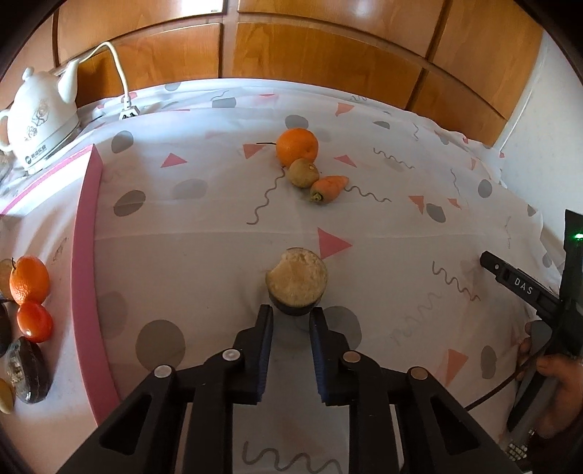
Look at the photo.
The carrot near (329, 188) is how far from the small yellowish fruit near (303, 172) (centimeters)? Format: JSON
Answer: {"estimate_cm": 2.5}
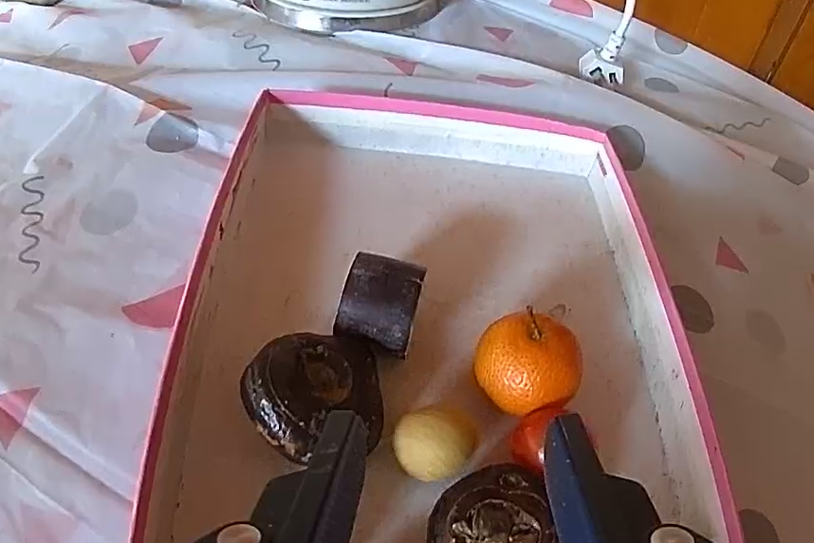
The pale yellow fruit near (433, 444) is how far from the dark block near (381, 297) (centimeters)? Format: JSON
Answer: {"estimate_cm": 5.2}
